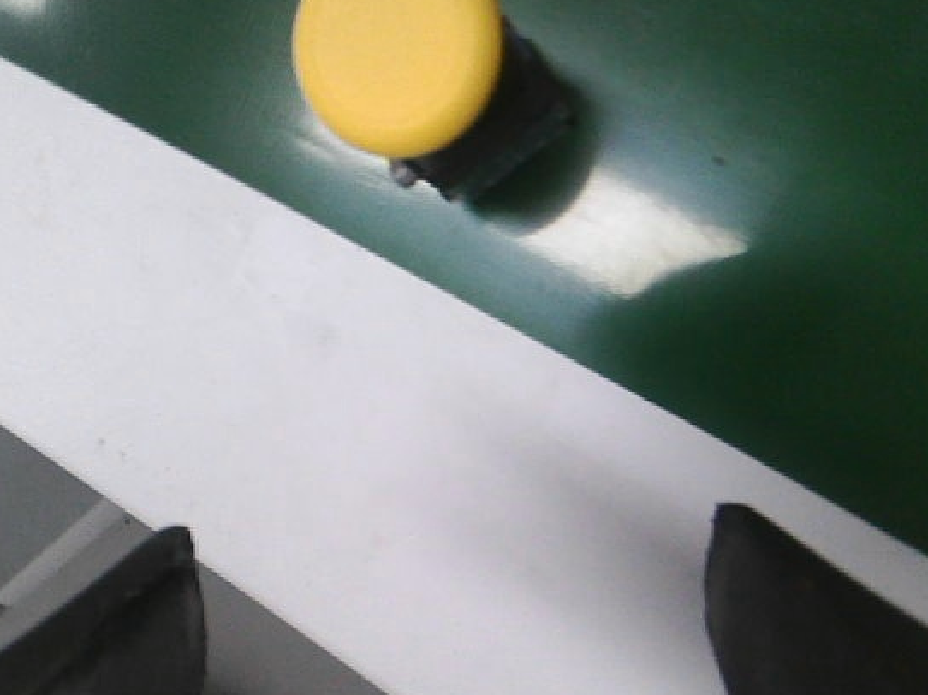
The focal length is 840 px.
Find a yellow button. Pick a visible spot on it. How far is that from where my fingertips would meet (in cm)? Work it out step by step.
Where the fingertips would meet: pixel (467, 582), depth ≈ 11.7 cm
Yellow button: pixel (399, 38), depth ≈ 13.1 cm
Ahead = object depth - fingertip depth = 13.1 - 11.7 = 1.4 cm
Right of the fingertips ≈ -1.0 cm
Down from the fingertips ≈ -8.0 cm
Total distance = √(ahead² + right² + down²) = √(1.4² + (-1.0)² + (-8.0)²) = 8.2 cm
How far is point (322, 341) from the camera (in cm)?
30.0
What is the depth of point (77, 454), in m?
0.34
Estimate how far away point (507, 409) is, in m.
0.28
